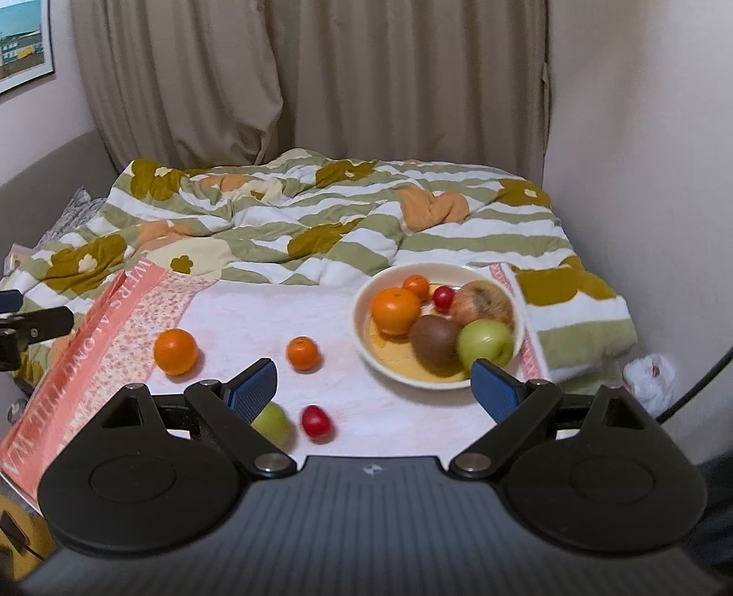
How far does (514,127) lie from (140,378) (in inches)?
61.11

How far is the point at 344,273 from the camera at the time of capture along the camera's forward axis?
74.0 centimetres

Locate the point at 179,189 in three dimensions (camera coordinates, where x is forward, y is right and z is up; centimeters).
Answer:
(104.0, -67.5, 32.9)

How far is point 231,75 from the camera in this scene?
1.12 metres

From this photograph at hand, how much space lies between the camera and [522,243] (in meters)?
0.84

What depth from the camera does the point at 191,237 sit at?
2.939ft

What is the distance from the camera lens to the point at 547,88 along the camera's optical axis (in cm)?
104.6

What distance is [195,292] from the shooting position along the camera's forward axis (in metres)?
0.49

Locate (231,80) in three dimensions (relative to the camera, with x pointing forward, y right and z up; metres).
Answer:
(1.133, -0.569, 0.822)

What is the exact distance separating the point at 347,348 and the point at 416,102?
1.23 metres

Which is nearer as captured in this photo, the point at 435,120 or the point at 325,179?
the point at 325,179

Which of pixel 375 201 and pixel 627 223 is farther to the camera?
pixel 375 201

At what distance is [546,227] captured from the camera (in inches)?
34.35

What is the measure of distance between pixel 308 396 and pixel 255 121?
4.104 feet

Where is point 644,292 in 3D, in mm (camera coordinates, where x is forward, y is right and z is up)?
(679, 709, -25)

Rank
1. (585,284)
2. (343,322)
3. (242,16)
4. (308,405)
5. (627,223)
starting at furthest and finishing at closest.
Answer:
(242,16) > (627,223) > (585,284) > (343,322) > (308,405)

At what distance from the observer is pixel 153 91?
1164mm

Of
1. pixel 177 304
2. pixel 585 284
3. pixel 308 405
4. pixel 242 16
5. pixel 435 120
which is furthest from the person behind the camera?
pixel 435 120

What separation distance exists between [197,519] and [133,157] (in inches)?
75.37

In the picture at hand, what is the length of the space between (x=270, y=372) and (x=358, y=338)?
24.3cm

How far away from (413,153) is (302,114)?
0.52 meters

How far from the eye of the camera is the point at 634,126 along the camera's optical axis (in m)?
0.63

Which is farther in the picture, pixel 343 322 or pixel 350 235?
pixel 350 235
